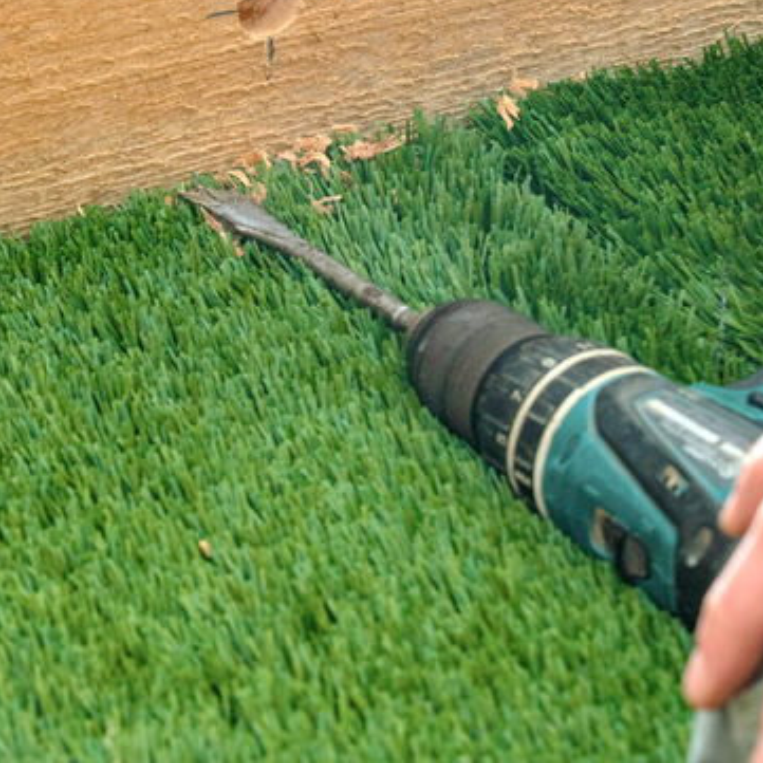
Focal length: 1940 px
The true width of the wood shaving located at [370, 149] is 0.3 in.
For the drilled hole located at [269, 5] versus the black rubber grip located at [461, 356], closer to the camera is the black rubber grip.
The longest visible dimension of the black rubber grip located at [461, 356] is 1.5 in.
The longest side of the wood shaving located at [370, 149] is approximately 0.9 in.
